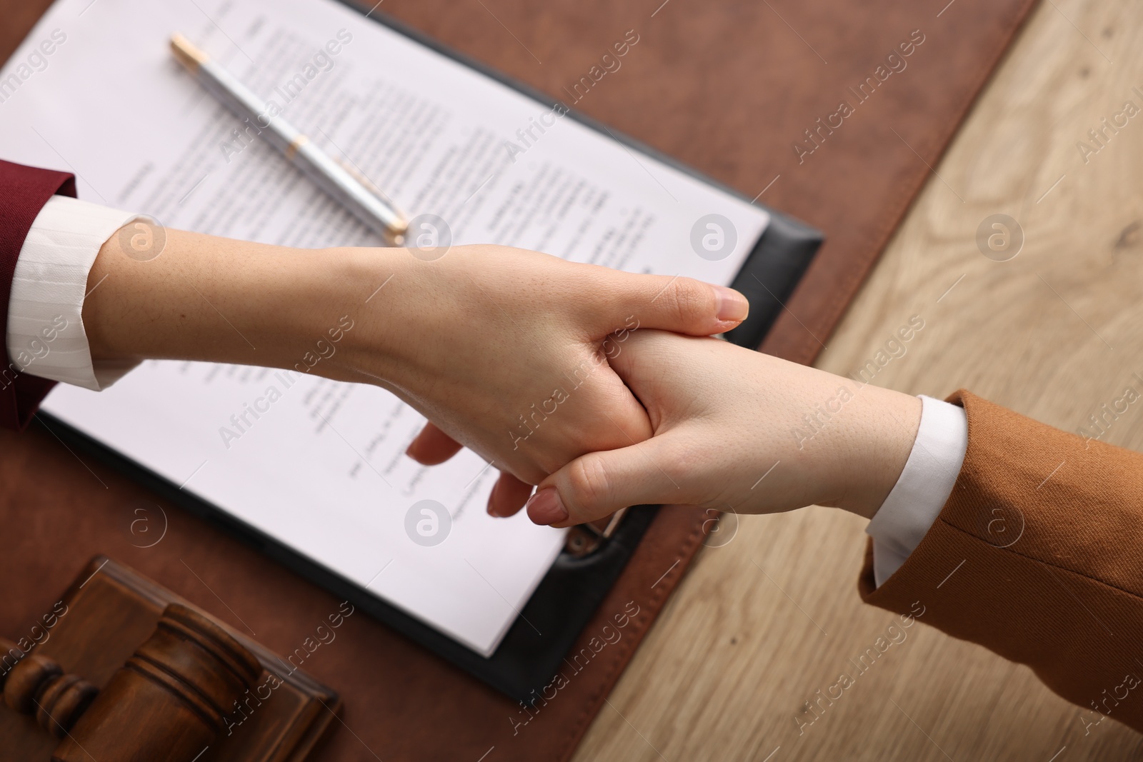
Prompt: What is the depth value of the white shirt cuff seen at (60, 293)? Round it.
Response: ~0.35 metres

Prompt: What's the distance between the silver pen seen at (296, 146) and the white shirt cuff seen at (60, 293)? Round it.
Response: ~0.15 metres

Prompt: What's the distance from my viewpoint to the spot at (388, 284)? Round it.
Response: ~0.37 metres

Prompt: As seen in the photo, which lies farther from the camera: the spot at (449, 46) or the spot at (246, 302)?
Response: the spot at (449, 46)

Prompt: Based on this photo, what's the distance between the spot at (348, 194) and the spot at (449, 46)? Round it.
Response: ~0.10 metres

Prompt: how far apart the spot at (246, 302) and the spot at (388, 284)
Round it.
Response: ~0.06 metres

